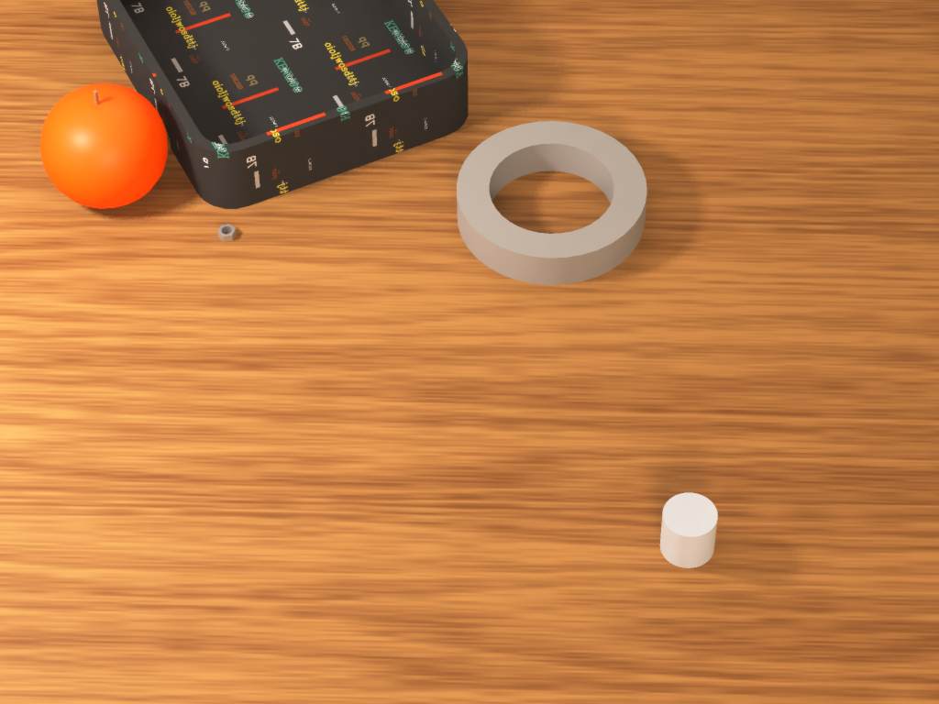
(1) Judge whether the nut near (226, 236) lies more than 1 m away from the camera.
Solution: Yep
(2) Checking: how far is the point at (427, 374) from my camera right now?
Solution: Around 1.47 m
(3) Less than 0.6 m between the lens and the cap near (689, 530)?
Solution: Nope
